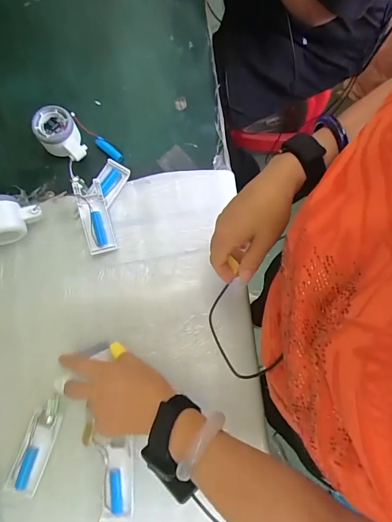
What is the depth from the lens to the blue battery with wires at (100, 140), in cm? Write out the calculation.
Edge pixels: (70, 112), (122, 161)
Actual size parallel to the image plane: about 11.0 cm
Apparent size = sqrt((122 - 70)^2 + (161 - 112)^2) = 71 px
Focal length: about 360 px
Distance = focal length * actual size / apparent size = 360 * 11.0 / 71 = 55.8 cm
